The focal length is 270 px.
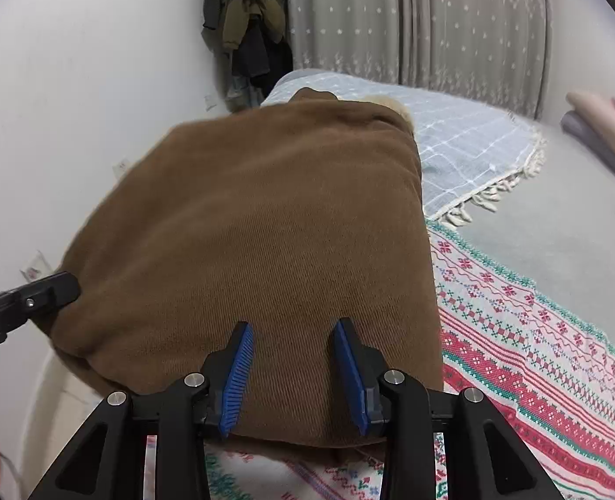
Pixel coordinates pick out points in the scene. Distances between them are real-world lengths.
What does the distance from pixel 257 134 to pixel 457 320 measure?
233mm

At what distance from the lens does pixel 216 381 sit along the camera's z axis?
0.221ft

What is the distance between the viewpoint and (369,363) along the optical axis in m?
0.076

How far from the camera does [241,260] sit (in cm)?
12.1

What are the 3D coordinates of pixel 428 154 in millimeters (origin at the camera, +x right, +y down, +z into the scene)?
(217, -172, 426)

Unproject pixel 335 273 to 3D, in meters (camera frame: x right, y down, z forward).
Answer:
(0.012, 0.010, 0.119)

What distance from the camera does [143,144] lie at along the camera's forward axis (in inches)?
35.91

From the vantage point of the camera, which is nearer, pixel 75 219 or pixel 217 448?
pixel 217 448

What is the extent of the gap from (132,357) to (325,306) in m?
0.089

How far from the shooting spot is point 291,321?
0.105 metres

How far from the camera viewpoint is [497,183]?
362mm

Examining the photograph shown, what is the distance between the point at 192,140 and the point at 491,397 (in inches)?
12.62

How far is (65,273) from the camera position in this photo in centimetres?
11.3

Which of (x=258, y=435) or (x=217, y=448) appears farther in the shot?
(x=217, y=448)

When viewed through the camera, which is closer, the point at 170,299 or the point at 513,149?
the point at 170,299

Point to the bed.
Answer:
[557, 232]

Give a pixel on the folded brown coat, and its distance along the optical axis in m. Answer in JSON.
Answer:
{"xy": [260, 232], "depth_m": 0.132}

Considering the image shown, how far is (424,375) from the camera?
0.315 ft

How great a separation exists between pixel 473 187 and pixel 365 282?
0.341 m
